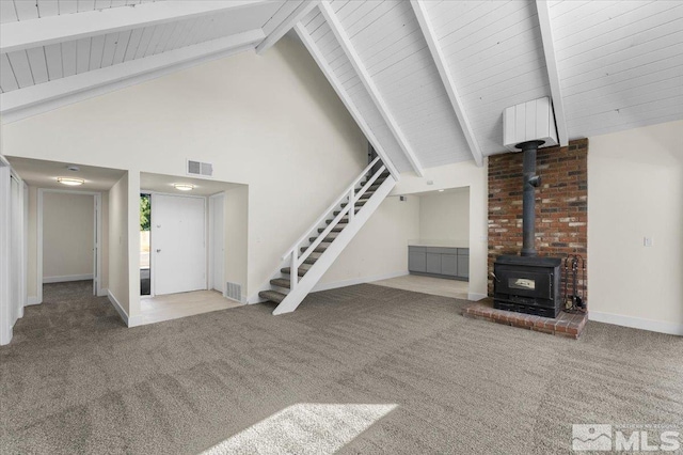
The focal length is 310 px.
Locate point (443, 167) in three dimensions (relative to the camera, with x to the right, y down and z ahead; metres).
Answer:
(2.03, -1.20, 6.11)

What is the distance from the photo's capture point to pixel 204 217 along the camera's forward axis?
6754 millimetres

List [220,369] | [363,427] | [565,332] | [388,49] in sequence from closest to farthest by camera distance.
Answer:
[363,427]
[220,369]
[565,332]
[388,49]

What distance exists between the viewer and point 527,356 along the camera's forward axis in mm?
3246

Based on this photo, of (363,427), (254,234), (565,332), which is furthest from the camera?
(254,234)

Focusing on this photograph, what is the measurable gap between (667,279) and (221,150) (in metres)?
6.52

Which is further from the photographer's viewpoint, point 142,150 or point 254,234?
point 254,234

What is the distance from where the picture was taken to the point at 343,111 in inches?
275

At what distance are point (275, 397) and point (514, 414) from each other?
1.80 m

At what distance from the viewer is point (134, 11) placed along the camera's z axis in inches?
110

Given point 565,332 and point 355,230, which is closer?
point 565,332

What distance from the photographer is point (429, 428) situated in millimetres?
2068

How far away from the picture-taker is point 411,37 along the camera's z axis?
4223 mm

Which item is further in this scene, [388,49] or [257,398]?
[388,49]

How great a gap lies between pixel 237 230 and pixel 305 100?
116 inches

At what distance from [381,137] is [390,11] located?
7.71ft

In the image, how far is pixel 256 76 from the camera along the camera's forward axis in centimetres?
547

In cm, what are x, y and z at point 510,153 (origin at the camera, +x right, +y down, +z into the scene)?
(291, -128, 527)

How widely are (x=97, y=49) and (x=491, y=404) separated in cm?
496

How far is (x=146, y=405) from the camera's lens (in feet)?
7.69

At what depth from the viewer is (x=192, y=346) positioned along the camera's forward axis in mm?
3525

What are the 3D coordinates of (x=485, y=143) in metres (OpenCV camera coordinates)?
(2.44, -1.43, 5.22)

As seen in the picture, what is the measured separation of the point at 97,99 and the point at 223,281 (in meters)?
3.62
